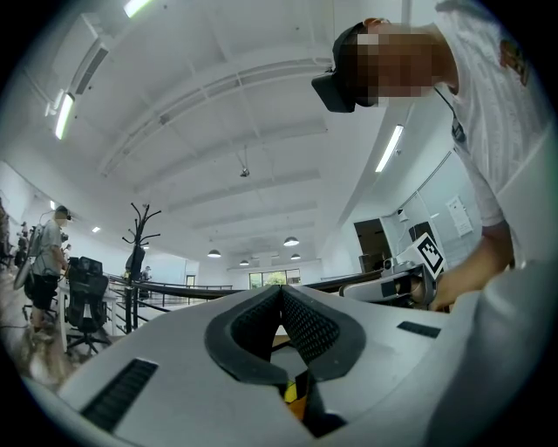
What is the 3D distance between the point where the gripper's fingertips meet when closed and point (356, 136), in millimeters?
2379

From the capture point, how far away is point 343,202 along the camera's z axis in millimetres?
2834

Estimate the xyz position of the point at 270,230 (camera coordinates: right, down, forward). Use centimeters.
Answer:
(-40.3, 35.7, 641.3)

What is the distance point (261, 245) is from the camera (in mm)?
7109

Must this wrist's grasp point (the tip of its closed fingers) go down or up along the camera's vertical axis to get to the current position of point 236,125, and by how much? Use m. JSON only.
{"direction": "up", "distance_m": 2.068}

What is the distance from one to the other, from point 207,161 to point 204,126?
85.4 cm

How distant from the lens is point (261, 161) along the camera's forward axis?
328.4 cm

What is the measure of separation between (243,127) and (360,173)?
7.985ft

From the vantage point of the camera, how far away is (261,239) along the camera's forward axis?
656.7 cm

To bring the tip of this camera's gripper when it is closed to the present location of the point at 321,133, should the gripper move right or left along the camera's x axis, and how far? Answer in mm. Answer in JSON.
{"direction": "right", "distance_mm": 956}

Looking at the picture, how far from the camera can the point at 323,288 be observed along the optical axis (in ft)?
2.601

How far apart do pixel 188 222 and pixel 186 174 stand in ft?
9.566

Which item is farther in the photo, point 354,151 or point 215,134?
point 215,134

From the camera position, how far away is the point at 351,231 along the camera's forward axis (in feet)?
12.717

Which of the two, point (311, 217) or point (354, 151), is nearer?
point (354, 151)

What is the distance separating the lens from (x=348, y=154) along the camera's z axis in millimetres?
2061

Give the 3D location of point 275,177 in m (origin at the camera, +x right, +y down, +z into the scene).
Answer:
(-0.091, -1.374, 3.884)

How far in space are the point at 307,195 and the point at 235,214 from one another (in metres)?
2.937

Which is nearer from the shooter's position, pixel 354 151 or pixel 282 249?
pixel 354 151

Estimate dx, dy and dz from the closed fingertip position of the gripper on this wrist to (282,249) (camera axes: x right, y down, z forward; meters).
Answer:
(0.171, 1.480, 7.400)

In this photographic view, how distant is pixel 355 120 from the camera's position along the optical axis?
149.8 cm

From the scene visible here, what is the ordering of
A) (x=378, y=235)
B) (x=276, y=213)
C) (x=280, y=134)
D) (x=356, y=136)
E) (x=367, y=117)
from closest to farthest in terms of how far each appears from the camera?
1. (x=367, y=117)
2. (x=356, y=136)
3. (x=280, y=134)
4. (x=378, y=235)
5. (x=276, y=213)

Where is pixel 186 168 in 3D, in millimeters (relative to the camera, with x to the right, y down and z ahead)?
(-2373, -1402, 2822)

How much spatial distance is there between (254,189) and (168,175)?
8.433 feet

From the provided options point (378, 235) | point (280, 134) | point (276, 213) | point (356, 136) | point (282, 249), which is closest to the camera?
point (356, 136)

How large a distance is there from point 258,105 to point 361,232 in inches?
174.88

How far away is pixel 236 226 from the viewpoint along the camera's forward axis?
5742 mm
